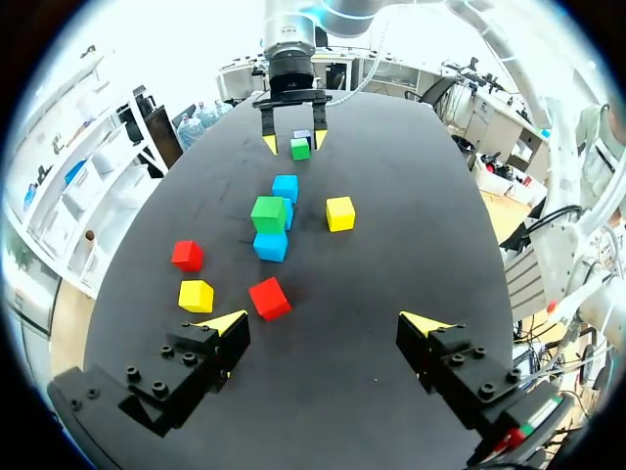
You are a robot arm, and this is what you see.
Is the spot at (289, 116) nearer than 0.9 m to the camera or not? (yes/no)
yes
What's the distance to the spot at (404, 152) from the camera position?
0.373 m
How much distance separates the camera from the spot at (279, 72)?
0.215 m
